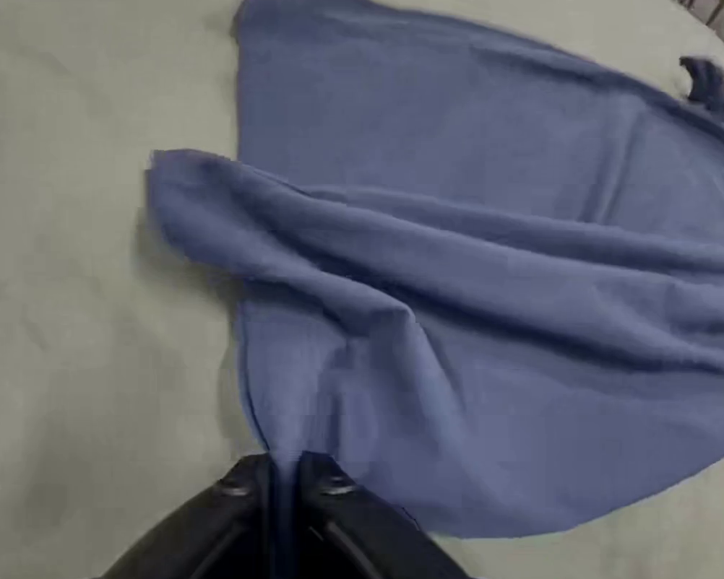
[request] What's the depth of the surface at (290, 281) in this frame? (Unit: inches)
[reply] 6.2 in
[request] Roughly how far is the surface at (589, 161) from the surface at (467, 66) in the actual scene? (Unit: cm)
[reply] 9.6 cm
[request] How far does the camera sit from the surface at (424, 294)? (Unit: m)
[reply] 0.176 m
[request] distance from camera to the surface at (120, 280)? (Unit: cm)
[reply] 14.6 cm
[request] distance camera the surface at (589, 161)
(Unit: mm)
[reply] 231 mm
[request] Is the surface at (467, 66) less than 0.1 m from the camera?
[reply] No
